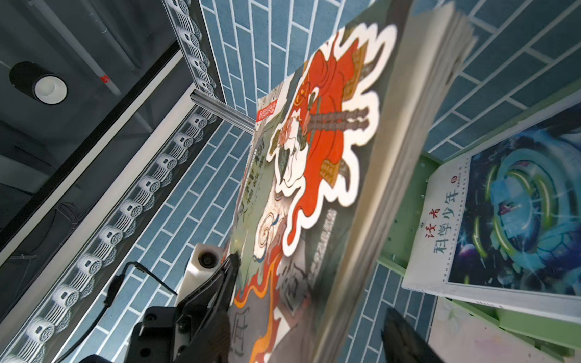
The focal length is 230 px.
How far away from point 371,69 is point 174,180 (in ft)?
2.45

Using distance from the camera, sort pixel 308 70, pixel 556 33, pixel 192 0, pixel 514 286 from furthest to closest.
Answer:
pixel 192 0, pixel 556 33, pixel 514 286, pixel 308 70

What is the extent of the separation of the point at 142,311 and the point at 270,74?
65.0cm

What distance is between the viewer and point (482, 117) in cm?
38.8

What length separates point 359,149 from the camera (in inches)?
2.77

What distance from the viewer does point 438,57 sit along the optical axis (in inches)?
2.31

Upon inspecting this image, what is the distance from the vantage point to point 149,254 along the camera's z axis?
2.101ft

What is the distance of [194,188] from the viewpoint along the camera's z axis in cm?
71.3

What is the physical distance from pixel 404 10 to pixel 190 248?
70.7 centimetres

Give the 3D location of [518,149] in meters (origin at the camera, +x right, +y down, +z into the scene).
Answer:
(0.244, -0.033, 0.232)

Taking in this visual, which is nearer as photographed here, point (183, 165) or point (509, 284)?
point (509, 284)

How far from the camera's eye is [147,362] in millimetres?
149

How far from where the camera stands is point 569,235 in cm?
15.5

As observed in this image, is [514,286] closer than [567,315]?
No

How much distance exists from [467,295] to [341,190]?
0.23 m

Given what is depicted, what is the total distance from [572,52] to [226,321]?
462mm

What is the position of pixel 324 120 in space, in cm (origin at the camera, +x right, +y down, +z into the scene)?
(1.5, -2.5, 10.1)

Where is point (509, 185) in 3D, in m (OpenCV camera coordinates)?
(0.227, 0.004, 0.224)

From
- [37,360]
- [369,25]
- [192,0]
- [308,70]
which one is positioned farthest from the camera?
[37,360]

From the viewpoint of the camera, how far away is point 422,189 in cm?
37.9

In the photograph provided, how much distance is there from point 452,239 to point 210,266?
280 mm

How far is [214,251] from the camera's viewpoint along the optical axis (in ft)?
0.77

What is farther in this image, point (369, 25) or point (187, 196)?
point (187, 196)
